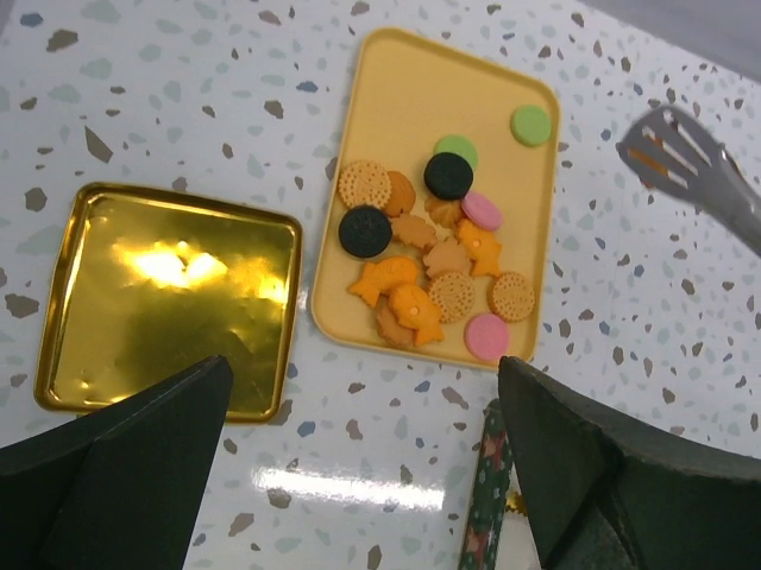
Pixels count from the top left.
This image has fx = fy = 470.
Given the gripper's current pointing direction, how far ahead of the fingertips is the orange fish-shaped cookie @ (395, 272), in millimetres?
200 millimetres
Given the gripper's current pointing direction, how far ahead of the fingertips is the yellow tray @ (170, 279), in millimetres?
173 millimetres
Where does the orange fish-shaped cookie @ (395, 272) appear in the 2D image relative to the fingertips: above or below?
above
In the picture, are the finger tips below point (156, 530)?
no
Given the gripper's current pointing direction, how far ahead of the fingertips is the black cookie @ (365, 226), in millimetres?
225 millimetres
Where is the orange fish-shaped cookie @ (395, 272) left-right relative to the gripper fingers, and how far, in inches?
right 0.6 inches
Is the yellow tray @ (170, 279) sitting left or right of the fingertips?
left
